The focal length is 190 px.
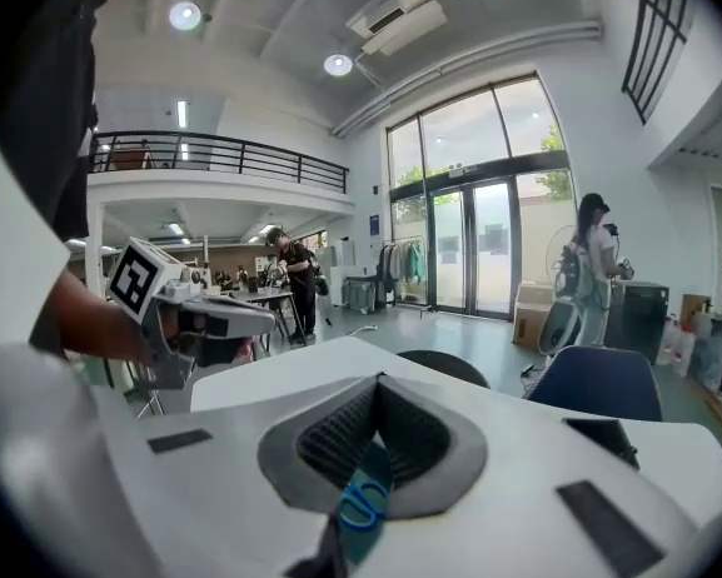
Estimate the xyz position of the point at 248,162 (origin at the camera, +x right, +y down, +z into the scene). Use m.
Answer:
(-2.482, -2.688, 3.286)

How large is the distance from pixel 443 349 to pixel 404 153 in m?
4.517

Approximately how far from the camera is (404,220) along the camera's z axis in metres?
4.284

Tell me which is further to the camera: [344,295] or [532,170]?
[344,295]

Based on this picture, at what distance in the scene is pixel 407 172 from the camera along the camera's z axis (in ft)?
13.058

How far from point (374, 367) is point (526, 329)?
2509 millimetres

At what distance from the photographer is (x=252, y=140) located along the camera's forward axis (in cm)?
319.4

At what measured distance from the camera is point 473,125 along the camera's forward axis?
2636 millimetres

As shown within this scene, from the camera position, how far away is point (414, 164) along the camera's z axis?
149.28 inches

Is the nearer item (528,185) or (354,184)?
(528,185)

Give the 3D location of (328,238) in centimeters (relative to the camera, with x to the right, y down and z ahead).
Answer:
(-108.6, -166.6, 606.1)

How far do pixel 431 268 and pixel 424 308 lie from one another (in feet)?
2.910

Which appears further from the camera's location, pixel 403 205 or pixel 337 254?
pixel 337 254

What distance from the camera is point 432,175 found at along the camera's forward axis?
137.51 inches

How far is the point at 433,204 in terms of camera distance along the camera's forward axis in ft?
12.012

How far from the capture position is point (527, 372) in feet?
4.727

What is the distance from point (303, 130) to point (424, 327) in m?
5.551

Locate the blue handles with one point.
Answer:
(362, 506)
